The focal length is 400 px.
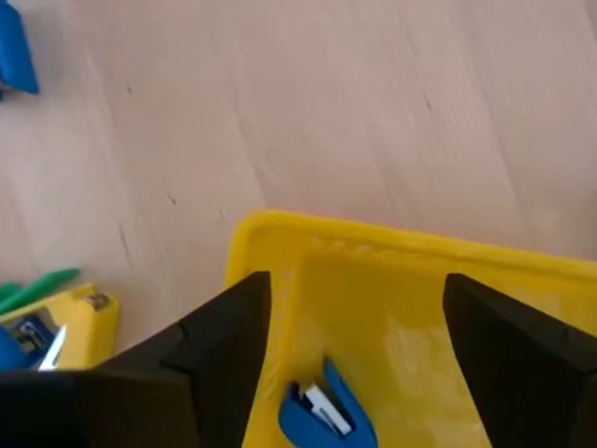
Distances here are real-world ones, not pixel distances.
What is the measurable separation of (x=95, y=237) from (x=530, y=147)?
0.581 feet

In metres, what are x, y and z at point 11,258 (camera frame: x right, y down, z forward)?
(-0.116, 0.014, 0.171)

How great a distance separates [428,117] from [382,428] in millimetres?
123

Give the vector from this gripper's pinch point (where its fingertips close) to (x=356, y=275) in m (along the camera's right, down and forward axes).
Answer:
(0.004, 0.001, 0.045)

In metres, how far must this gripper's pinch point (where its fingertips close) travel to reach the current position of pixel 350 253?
0.04

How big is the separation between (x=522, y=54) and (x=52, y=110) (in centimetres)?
18.9

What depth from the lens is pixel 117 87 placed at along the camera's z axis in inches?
6.53

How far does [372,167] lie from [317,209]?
27mm

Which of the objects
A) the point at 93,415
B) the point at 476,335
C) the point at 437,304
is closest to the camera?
the point at 93,415

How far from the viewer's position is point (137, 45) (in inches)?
6.48

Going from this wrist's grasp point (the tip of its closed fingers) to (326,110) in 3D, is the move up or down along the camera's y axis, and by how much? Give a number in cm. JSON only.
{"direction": "up", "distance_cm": 6.3}

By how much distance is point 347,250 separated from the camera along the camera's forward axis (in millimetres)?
153

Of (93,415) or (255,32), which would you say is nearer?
(93,415)

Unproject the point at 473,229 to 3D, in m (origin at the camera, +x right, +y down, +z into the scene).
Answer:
(0.069, 0.002, 0.155)

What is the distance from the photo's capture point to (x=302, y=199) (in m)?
0.16

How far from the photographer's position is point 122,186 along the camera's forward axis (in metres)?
0.17

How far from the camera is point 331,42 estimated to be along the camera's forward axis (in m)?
0.16

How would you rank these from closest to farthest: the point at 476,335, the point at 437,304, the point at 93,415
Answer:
the point at 93,415
the point at 476,335
the point at 437,304

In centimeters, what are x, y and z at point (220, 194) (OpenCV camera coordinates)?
(-3.1, -1.2, 16.3)

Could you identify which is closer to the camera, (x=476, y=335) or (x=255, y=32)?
(x=476, y=335)

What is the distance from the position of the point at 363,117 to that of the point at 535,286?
92 millimetres

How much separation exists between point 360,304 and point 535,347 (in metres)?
0.09

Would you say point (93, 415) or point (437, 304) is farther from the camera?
point (437, 304)

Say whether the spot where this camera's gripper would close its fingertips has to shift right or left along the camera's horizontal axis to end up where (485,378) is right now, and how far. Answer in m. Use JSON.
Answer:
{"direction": "right", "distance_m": 0.022}

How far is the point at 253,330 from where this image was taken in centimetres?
8.9

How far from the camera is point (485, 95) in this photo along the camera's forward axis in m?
0.15

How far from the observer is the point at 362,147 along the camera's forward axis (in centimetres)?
15.8
